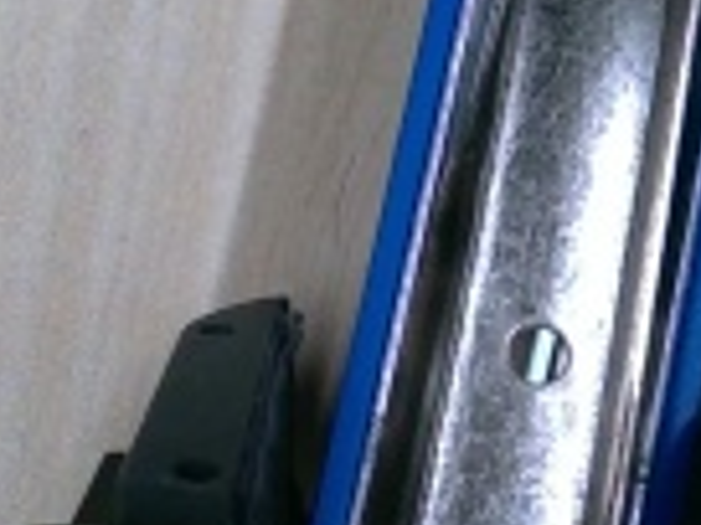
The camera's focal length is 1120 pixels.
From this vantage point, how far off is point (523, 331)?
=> around 8.2 cm
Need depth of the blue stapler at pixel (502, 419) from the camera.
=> around 8.1 cm
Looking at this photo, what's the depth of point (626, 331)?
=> around 8.0 cm
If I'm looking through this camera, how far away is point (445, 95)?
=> around 8.4 cm
